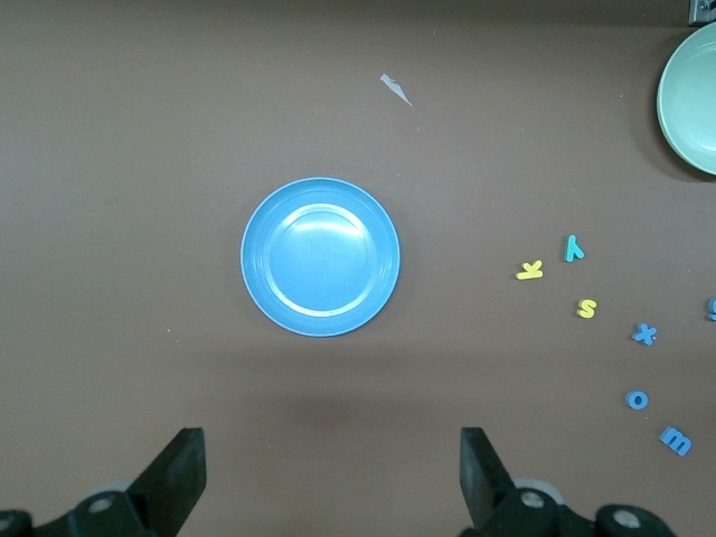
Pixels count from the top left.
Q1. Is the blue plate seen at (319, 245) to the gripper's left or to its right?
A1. Left for the blue plate seen at (319, 245).

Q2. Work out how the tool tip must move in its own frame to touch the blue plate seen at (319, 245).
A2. The gripper should go 4.4 cm left, 6.3 cm up and 40.0 cm forward.

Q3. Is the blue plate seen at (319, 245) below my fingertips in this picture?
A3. Nope.

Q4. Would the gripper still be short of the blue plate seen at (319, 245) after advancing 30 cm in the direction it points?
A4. Yep

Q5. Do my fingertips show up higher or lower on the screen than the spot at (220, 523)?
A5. In the photo, the fingertips appear higher than the spot at (220, 523).

